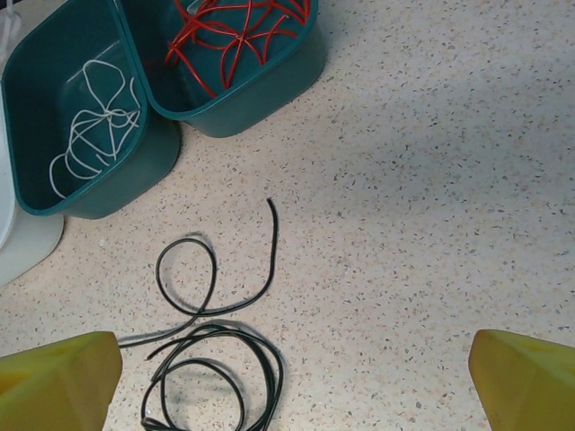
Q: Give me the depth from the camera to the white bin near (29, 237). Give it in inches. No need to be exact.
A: 14
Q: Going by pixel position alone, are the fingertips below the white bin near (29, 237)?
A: yes
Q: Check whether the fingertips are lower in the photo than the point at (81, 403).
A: no
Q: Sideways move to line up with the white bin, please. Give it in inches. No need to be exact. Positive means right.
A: -10
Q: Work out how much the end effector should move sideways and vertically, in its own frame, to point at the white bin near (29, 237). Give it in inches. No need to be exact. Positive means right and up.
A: (-10, -4)
